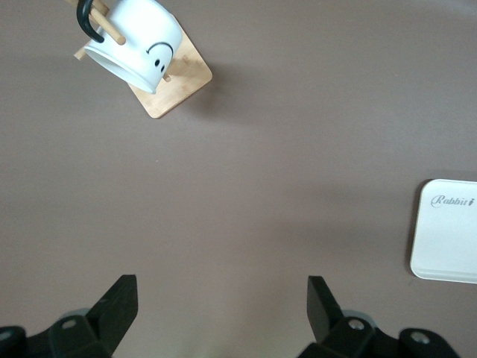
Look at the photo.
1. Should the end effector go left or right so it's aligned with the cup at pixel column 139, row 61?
left
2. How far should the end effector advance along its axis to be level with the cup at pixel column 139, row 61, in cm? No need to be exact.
18 cm
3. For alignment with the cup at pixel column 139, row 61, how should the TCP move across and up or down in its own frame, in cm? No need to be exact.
11 cm left and 19 cm up
